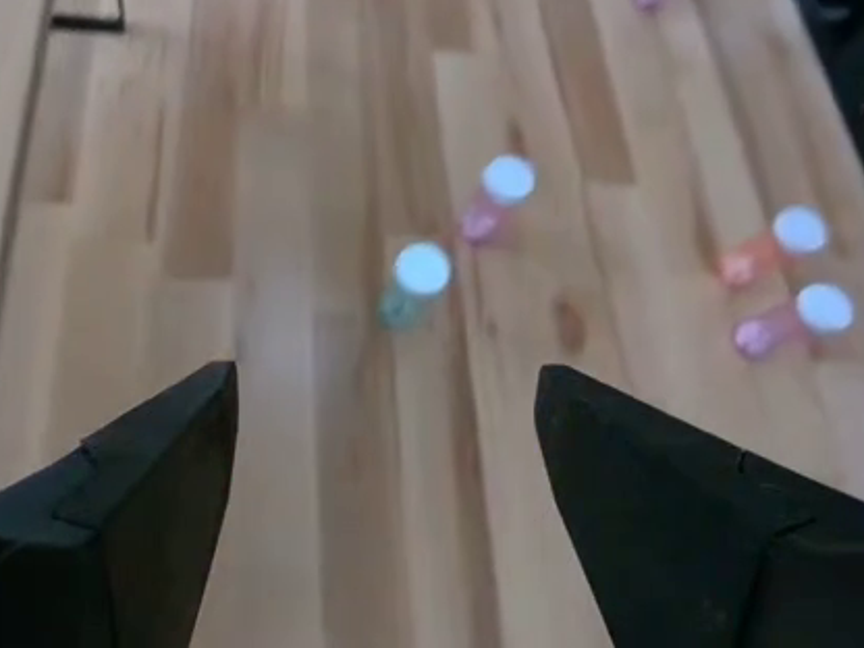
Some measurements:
Operator: Suppose a check flags an error unless the white cap at (x=825, y=308) sits left of the gripper from the camera's view. Would the check pass?
[a] no
[b] yes
Robot: a
Operator: A speaker who always confuses left and right asks for 'the left one' of the white cap at (x=825, y=308) and the pale green white-capped bottle at (x=420, y=281) in this picture. Which do they actually want, the pale green white-capped bottle at (x=420, y=281) or the white cap at (x=825, y=308)?
[a] the pale green white-capped bottle
[b] the white cap
Robot: b
